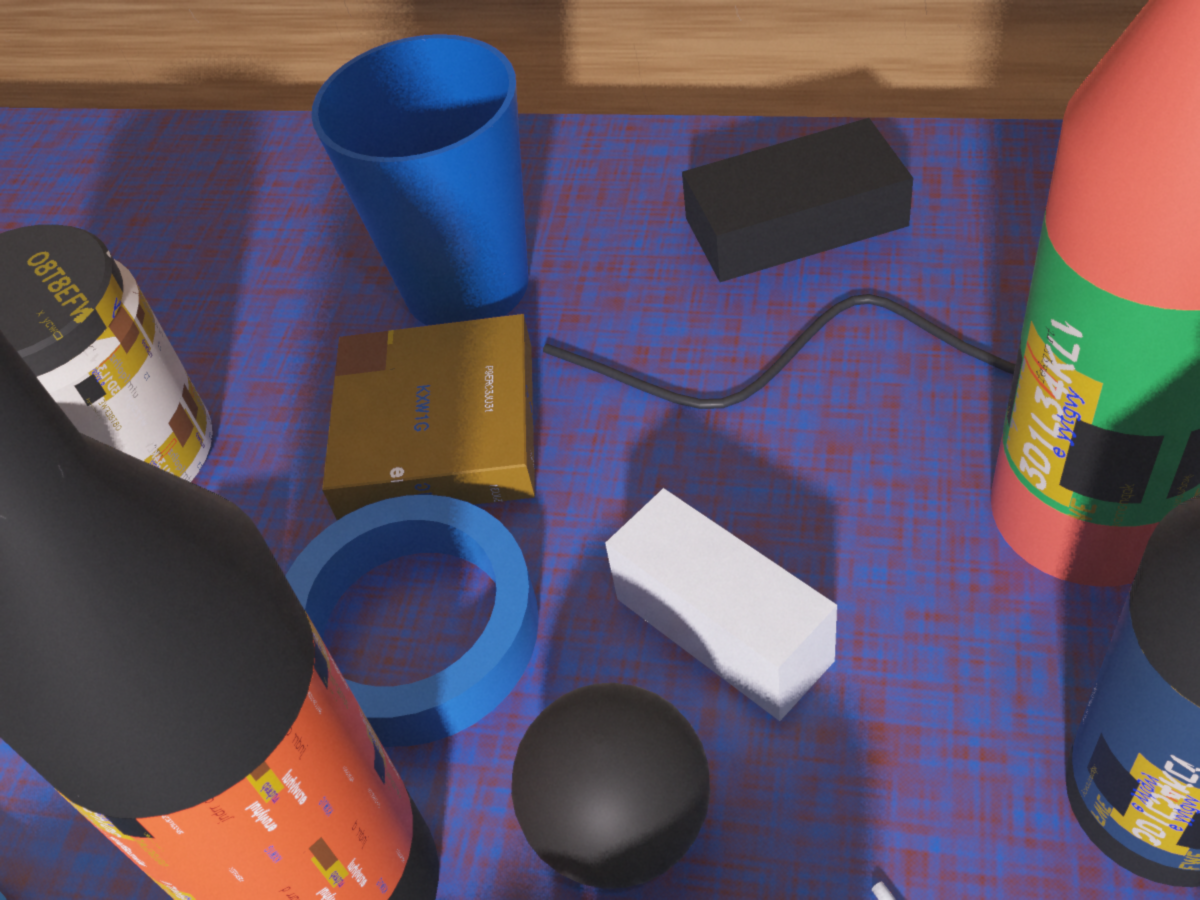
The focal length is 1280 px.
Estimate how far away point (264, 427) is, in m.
0.60
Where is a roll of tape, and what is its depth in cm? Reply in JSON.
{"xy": [416, 534], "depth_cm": 52.8}
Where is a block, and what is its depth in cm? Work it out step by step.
Location: (797, 199)
Edges: (692, 229), (904, 166)
Apparent size = √((904 - 692)² + (229 - 166)²) = 221 px
Real size ≈ 10.5 cm
Depth = focal length × real size / apparent size = 1280 × 10.5 / 221 = 60.8 cm
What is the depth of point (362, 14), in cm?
77.7
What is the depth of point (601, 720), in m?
0.41
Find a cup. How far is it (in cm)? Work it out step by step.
Location: (442, 195)
Edges: (344, 185), (521, 174)
Apparent size = √((521 - 344)² + (185 - 174)²) = 177 px
Real size ≈ 7.8 cm
Depth = focal length × real size / apparent size = 1280 × 7.8 / 177 = 56.4 cm
